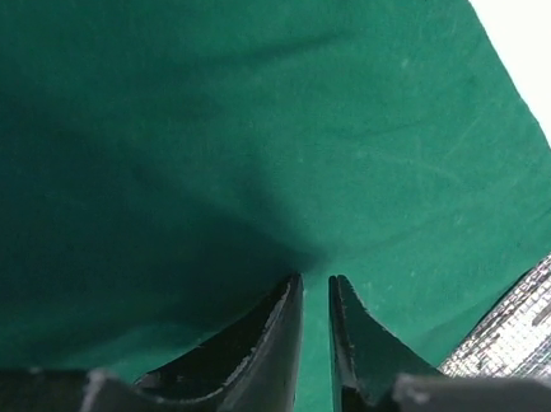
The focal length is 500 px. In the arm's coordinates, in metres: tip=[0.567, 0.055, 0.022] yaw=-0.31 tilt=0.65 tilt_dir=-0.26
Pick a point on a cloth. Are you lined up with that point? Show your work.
Cloth: pixel (188, 108)
Spot straight below the gripper: (310, 277)
Gap right in the image ≈ -0.024 m
Gap up in the image ≈ 0.072 m
Image right, in the arm's axes = (cos(yaw), sin(yaw)) = (cos(-0.31), sin(-0.31)) = (0.952, -0.305)
Image up, in the arm's axes = (-sin(yaw), cos(yaw)) = (0.305, 0.952)
Move = gap right * image right + gap up * image up = -0.024 * (0.952, -0.305) + 0.072 * (0.305, 0.952) = (-0.001, 0.076) m
New position = tip + move = (0.567, 0.055) + (-0.001, 0.076) = (0.566, 0.131) m
Length of the move = sqrt((-0.001)^2 + 0.076^2) = 0.076 m
Lined up (within 0.02 m)? 0.076 >= 0.02, so no
